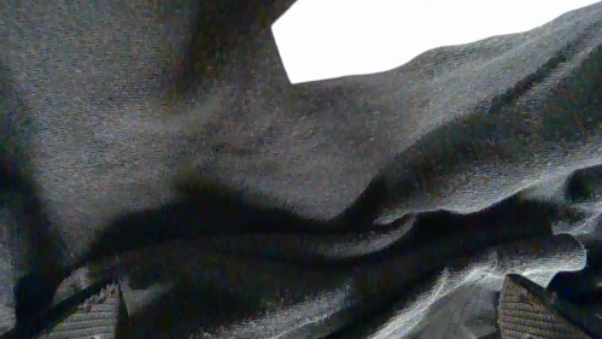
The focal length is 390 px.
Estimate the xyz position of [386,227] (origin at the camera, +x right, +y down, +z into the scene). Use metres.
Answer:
(0.025, 0.017, 0.115)

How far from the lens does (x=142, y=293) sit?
0.108m

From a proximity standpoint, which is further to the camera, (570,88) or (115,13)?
(570,88)

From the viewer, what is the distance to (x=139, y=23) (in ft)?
0.244

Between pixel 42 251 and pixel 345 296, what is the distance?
82 mm

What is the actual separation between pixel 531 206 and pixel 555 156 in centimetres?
3.3

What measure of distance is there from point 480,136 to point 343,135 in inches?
1.48

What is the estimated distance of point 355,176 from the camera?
105 millimetres

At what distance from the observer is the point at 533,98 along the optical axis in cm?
9.9

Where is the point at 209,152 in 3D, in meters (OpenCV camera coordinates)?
(-0.022, -0.004, 0.096)

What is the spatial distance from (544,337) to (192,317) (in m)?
0.083

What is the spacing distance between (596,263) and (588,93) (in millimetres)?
84

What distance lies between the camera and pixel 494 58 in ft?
0.285

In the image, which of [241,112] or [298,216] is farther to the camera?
[298,216]

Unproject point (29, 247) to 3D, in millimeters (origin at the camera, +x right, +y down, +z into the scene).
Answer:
(-68, 20, 100)

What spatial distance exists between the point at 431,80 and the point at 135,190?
0.251ft

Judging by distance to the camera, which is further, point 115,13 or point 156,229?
point 156,229

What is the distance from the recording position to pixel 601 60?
0.311ft

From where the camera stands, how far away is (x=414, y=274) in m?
0.120

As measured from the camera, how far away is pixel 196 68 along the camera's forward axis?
0.261 feet

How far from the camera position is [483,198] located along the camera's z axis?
105mm
